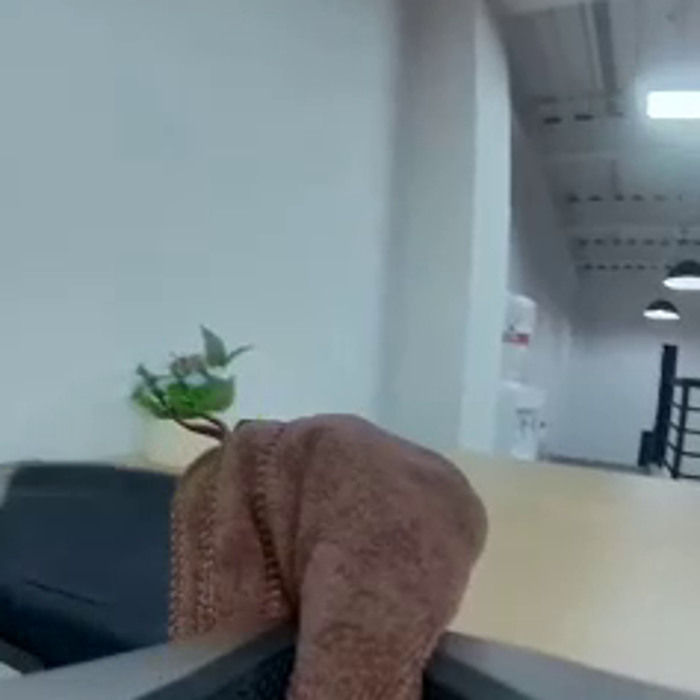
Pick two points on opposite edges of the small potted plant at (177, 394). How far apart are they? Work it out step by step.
Physical size ~ 15.9 cm
Endpoints: (136, 383), (230, 409)
Apparent size = sqrt((230 - 136)**2 + (409 - 383)**2) = 98 px
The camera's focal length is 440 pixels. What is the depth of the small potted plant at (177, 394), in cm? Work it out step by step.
Distance = focal length * physical size / apparent size = 440 * 15.9 / 98 = 71.4 cm
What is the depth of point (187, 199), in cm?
80.5
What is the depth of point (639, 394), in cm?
514.3
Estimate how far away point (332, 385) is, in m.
1.285
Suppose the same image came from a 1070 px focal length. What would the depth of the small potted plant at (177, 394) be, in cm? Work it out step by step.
Distance = focal length * physical size / apparent size = 1070 * 15.9 / 98 = 173.6 cm
